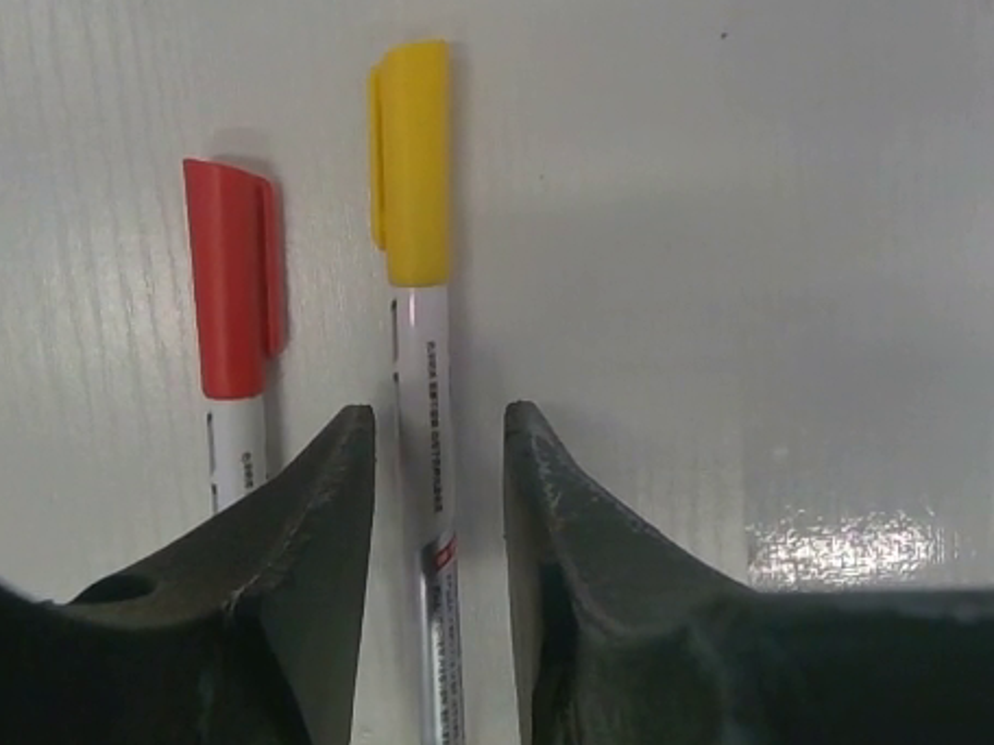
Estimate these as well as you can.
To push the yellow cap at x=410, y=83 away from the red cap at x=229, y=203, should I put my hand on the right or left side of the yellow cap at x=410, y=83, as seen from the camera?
Left

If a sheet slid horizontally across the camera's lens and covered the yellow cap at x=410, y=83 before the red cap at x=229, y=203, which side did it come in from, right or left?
Right

